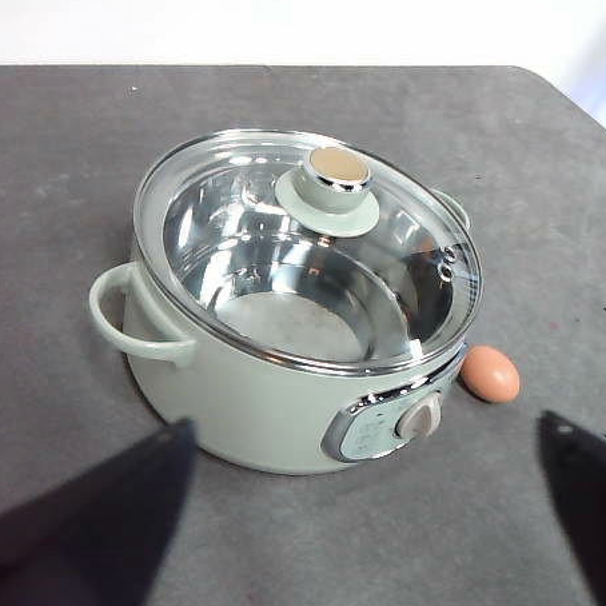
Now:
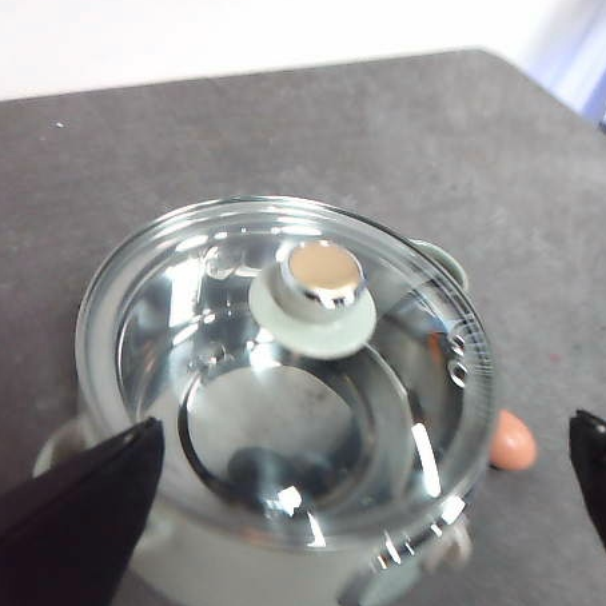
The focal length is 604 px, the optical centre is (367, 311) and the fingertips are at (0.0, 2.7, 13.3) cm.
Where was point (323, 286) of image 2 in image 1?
[335, 177]
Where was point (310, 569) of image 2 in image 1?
[300, 393]
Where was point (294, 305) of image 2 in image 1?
[310, 190]
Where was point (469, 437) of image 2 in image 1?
[452, 329]
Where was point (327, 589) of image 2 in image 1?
[314, 425]
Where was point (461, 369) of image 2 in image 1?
[448, 269]
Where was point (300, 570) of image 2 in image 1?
[292, 395]
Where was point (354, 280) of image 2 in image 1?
[362, 178]
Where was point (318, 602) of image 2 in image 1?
[306, 443]
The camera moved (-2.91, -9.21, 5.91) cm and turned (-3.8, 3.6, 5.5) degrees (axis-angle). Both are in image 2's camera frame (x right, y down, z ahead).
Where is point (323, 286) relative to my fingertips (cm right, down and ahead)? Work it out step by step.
Match in image 1: (335, 177)
Lens distortion: small
With the camera's turn undone = (335, 177) rotated by (3.8, -3.6, -5.5) degrees = (281, 139)
Shift in y = 139 - 286 = -147 px
Pixels from centre = 139 - 311 = -172 px
Depth = (focal length * move down - pixels from centre * move ahead) / shift = (604 * (-9.21) - (-172) * 5.91) / (-147) = (-5562.84 - (-1016.52)) / (-147) = -4546.32 / (-147) = 30.9 cm
Right of the camera = (x - centre x) * depth / focal length = (323 - 367) * 30.9 / 604 = -2.3 cm
Down from the camera = (y - centre y) * depth / focal length = (286 - 311) * 30.9 / 604 = -1.3 cm
From the fingertips = (right, down, depth) - fingertips = (-2.3, -1.3, 30.9) - (0.0, 2.7, 13.3) = (-2.3, -4.0, 17.6) cm
Between the fingers? no
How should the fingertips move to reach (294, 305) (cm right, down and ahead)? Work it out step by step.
Match in image 1: (310, 190)
Lens distortion: small
With the camera's turn undone = (310, 190) rotated by (3.8, -3.6, -5.5) degrees = (257, 155)
Shift in y = 155 - 305 = -150 px
Pixels from centre = 155 - 311 = -156 px
Depth = (focal length * move down - pixels from centre * move ahead) / shift = (604 * (-9.21) - (-156) * 5.91) / (-150) = (-5562.84 - (-921.96)) / (-150) = -4640.88 / (-150) = 30.9 cm
Right of the camera = (x - centre x) * depth / focal length = (294 - 367) * 30.9 / 604 = -3.7 cm
Down from the camera = (y - centre y) * depth / focal length = (305 - 311) * 30.9 / 604 = -0.3 cm
From the fingertips = (right, down, depth) - fingertips = (-3.7, -0.3, 30.9) - (0.0, 2.7, 13.3) = (-3.7, -3.0, 17.6) cm
Between the fingers? no
